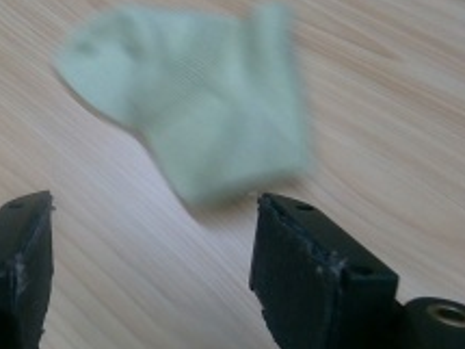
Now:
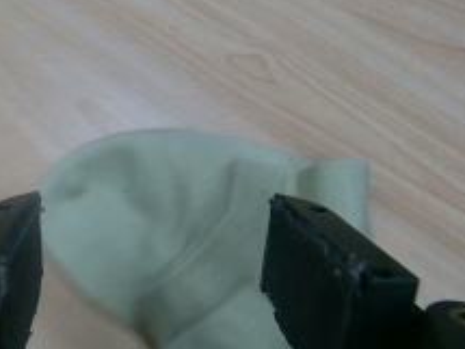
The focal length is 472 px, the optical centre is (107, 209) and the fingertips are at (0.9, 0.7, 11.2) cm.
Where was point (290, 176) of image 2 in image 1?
[240, 29]
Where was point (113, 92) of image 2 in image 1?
out of view
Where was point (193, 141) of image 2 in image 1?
[171, 11]
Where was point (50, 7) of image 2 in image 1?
out of view
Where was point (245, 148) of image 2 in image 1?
[208, 13]
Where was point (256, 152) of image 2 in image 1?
[216, 17]
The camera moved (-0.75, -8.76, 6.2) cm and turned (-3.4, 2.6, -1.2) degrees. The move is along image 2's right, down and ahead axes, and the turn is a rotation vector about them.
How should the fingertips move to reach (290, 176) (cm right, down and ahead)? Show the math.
Match in image 1: (240, 29)
Lens distortion: small
With the camera's turn undone = (240, 29) rotated by (3.4, -2.6, 1.2) degrees = (224, 1)
Shift in y = 1 - 176 = -175 px
Pixels from centre = 1 - 209 = -208 px
Depth = (focal length * move down - pixels from centre * move ahead) / shift = (472 * (-8.76) - (-208) * 6.2) / (-175) = (-4134.72 - (-1289.6)) / (-175) = -2845.12 / (-175) = 16.3 cm
Right of the camera = (x - centre x) * depth / focal length = (290 - 107) * 16.3 / 472 = 6.3 cm
Down from the camera = (y - centre y) * depth / focal length = (176 - 209) * 16.3 / 472 = -1.1 cm
Offset = (right, down, depth) - fingertips = (6.3, -1.1, 16.3) - (0.9, 0.7, 11.2) = (5.4, -1.8, 5.1) cm
Would closing now pinch that exact spot? no
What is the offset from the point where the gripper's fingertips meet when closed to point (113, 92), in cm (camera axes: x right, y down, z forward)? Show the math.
Match in image 1: out of view, so can't triangulate
Depth by eye ~ 18.6 cm
Right of the camera = (x - centre x) * depth / focal length = (113 - 107) * 18.6 / 472 = 0.2 cm
Down from the camera = (y - centre y) * depth / focal length = (92 - 209) * 18.6 / 472 = -4.6 cm
Offset = (right, down, depth) - fingertips = (0.2, -4.6, 18.6) - (0.9, 0.7, 11.2) = (-0.7, -5.3, 7.4) cm
Would closing now pinch that exact spot? no
